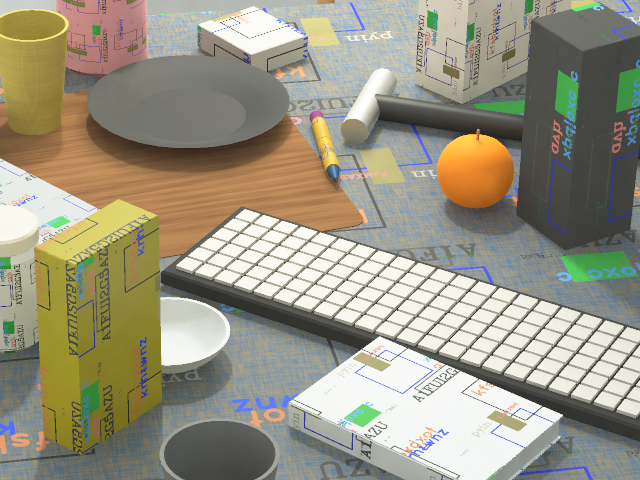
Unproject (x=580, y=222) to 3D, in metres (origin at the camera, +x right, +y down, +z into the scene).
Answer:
(0.225, -0.015, 1.928)

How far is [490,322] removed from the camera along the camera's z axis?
180.2 cm

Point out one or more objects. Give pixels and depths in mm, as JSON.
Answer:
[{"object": "box", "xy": [253, 39], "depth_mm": 2221}, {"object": "cup", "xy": [33, 69], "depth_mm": 2050}]

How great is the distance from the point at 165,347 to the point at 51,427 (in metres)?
0.147

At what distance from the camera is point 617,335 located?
5.879 feet

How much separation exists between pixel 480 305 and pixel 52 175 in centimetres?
44.0

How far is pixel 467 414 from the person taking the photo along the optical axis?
5.523ft

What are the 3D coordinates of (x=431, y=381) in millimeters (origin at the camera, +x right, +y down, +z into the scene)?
(86, 109, 1720)

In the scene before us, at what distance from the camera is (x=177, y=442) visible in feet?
5.117

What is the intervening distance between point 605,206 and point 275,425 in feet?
1.326

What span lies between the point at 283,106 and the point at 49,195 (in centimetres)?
33.1

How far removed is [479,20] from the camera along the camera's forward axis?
213.6 centimetres

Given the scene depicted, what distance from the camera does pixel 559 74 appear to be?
1.873m

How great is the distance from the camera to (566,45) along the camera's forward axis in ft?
6.080

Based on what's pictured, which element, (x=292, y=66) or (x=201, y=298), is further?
(x=292, y=66)

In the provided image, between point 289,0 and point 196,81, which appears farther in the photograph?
point 289,0

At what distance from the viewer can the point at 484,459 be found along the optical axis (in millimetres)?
1635
